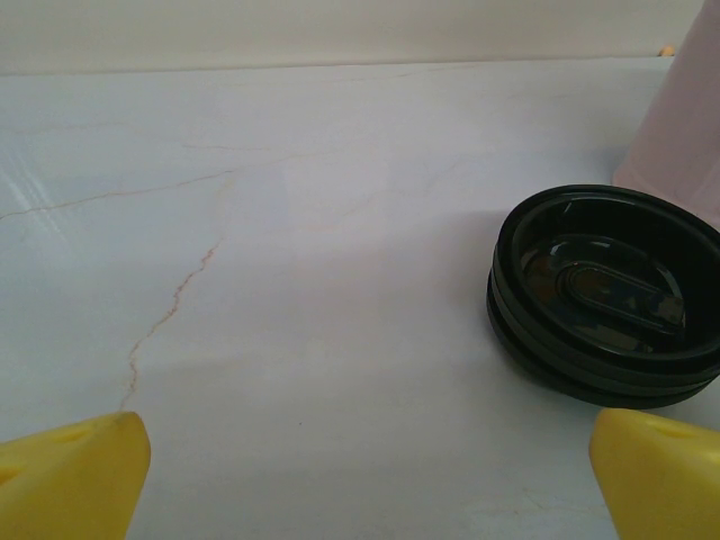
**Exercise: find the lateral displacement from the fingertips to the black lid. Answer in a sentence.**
I need to move sideways to line up with the black lid, and the move is 9.8 centimetres right.

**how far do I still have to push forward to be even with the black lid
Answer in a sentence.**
The remaining forward travel before the fingers are even with the black lid is 9.2 centimetres.

